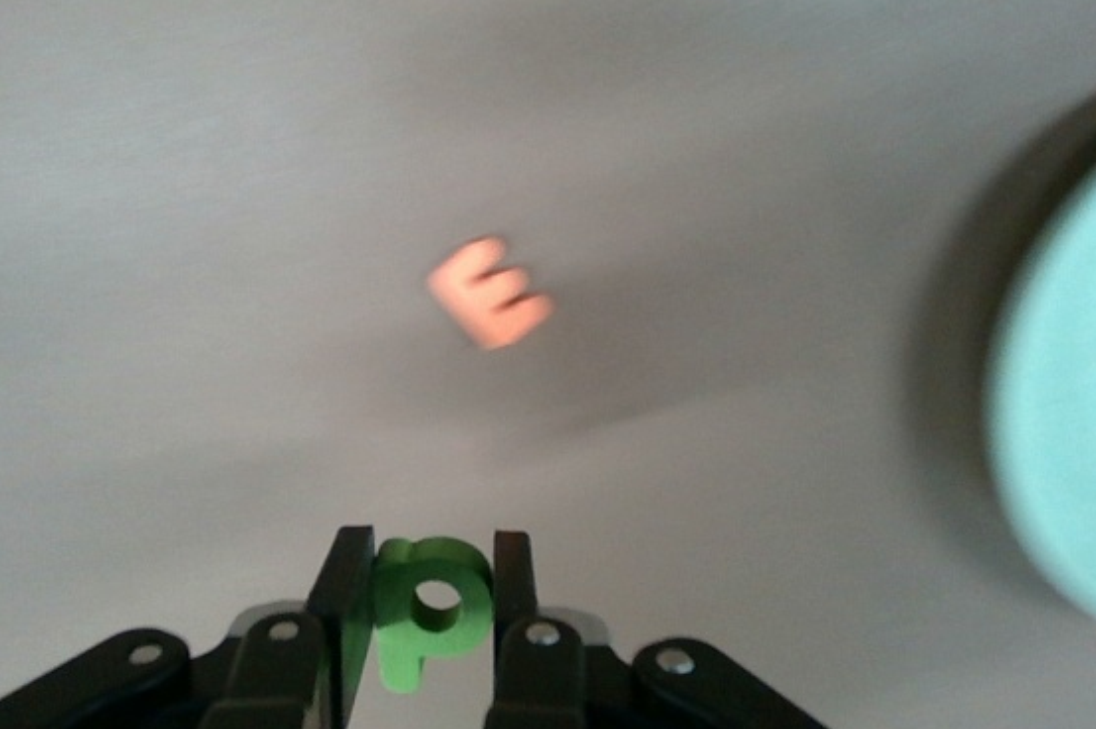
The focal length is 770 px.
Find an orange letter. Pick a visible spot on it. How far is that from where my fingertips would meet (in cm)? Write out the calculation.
Where the fingertips would meet: pixel (431, 596), depth: about 16.4 cm
Orange letter: pixel (490, 288), depth: about 23.4 cm
Ahead = object depth - fingertip depth = 23.4 - 16.4 = 7.0 cm
Right of the fingertips: about 1.4 cm
Down from the fingertips: about -6.8 cm
Total distance = sqrt(ahead^2 + right^2 + down^2) = sqrt(7.0^2 + 1.4^2 + (-6.8)^2) = 9.9 cm
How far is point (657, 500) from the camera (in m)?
0.263
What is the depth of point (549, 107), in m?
0.228
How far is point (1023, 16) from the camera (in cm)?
22.4
